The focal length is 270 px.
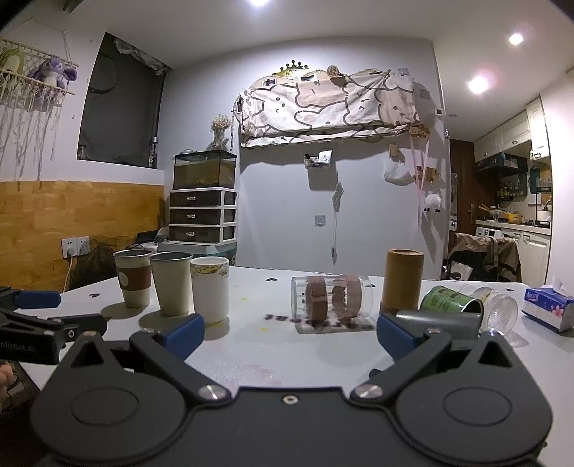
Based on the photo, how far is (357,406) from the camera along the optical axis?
0.05 metres

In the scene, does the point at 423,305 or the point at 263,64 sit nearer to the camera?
the point at 423,305

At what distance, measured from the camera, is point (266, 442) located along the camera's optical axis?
42mm

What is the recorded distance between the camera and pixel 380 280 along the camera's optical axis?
734 mm

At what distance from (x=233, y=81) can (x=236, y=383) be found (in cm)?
169.0

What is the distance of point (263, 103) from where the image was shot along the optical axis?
1.36 metres

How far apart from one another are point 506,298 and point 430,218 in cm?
101.8

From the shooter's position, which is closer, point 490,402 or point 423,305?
point 490,402

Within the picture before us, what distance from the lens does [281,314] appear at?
488 mm

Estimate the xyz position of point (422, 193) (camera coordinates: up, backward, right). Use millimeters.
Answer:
(283, -1228, 661)

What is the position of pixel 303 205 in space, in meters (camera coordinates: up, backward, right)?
(0.236, -1.416, 0.055)

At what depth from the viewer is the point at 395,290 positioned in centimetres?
44.1

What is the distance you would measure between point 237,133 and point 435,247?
1286 mm

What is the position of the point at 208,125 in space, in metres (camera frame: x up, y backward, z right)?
(0.781, -1.494, -0.530)

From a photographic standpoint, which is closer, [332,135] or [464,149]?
[332,135]

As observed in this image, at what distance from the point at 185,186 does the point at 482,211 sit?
11.235 ft

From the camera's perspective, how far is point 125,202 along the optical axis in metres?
1.31

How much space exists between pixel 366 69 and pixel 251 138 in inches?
30.42

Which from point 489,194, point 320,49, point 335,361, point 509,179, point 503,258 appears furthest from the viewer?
point 489,194

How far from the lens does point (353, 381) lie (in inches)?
11.01

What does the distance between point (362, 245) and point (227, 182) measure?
797mm

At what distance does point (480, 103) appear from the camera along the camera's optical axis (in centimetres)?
171.3

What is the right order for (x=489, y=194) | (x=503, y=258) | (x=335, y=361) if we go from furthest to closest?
(x=489, y=194) > (x=503, y=258) > (x=335, y=361)
